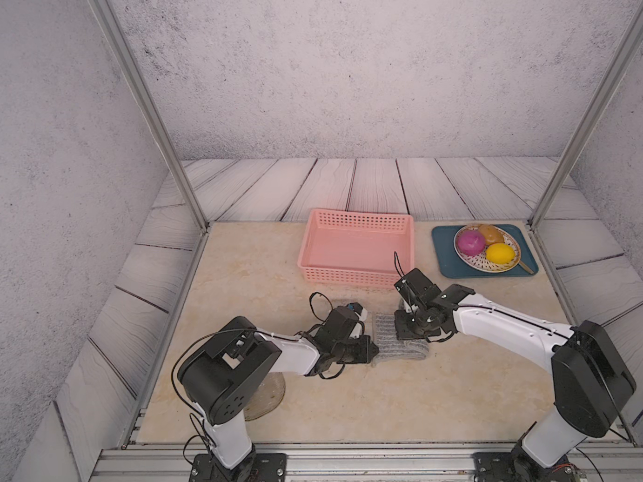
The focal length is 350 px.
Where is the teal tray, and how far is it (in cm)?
(443, 237), 117.7 cm
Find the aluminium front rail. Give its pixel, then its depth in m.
(415, 473), 0.757 m
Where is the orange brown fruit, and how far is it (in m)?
(490, 234), 1.118 m
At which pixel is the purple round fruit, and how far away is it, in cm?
(469, 241), 108.9 cm
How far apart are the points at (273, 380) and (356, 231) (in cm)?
55.2
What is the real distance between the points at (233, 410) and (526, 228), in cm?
112.4
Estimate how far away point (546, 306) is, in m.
1.039
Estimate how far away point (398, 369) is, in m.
0.898
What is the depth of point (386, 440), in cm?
79.7
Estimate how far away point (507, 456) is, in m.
0.759
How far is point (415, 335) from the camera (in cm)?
78.8
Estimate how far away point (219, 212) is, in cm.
125.1
